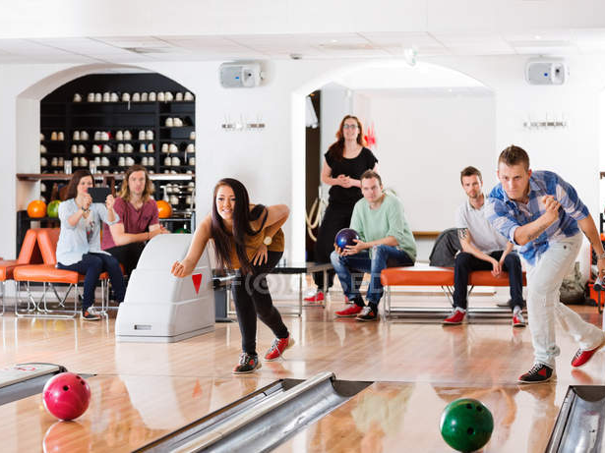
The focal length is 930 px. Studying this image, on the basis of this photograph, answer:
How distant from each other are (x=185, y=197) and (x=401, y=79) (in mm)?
3741

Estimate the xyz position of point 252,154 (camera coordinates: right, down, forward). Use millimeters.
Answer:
(-482, -690, 8963)

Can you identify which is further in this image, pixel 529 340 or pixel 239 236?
pixel 529 340

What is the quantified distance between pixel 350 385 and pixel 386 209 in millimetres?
2777

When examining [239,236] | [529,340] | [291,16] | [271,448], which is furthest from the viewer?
[291,16]

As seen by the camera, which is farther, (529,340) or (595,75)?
(595,75)

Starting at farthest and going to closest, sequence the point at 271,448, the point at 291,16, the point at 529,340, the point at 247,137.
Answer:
the point at 247,137, the point at 291,16, the point at 529,340, the point at 271,448

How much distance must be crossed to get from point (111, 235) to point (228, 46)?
6.33ft

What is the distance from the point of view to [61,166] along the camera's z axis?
12844 millimetres

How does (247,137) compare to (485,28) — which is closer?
(485,28)

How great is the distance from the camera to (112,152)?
12.8m

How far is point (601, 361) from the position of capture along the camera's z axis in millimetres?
5191

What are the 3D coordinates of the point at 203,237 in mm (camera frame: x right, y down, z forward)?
(-499, 54, 4690)

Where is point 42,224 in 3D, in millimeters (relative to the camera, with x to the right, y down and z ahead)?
(-2701, -20, 9716)

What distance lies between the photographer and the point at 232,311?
7839 mm

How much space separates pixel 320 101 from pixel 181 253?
7555mm

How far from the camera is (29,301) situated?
25.5ft

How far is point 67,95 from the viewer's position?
13.0 m

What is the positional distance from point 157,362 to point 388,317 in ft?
8.16

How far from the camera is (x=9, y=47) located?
823 cm

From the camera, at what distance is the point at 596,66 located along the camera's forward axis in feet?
27.7

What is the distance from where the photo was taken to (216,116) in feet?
29.6

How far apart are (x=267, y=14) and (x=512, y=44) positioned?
2118 mm
